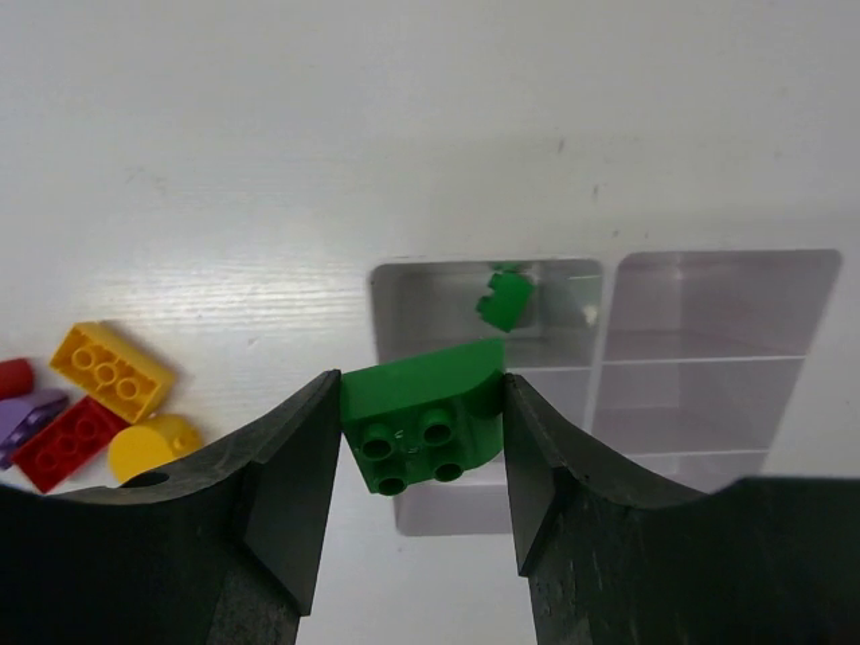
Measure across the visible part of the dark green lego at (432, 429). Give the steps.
Actual size ≈ 3.6 cm
Edge pixels: (415, 356), (445, 480)
Size in the image = sqrt((445 - 415)^2 + (480 - 356)^2) = 128 px
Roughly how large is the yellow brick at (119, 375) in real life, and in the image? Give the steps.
Actual size ≈ 6.7 cm
Edge pixels: (64, 338), (159, 403)
Size in the image = sqrt((159 - 64)^2 + (403 - 338)^2) = 115 px
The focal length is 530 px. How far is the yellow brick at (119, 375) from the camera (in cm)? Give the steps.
Distance = focal length * actual size / size in the image = 530 * 6.7 / 115 = 30.9 cm
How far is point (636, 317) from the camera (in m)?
0.34
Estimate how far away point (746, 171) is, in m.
0.34
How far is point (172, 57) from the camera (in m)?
0.32
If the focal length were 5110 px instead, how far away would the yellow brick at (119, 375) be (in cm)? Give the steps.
Distance = focal length * actual size / size in the image = 5110 * 6.7 / 115 = 297.7 cm
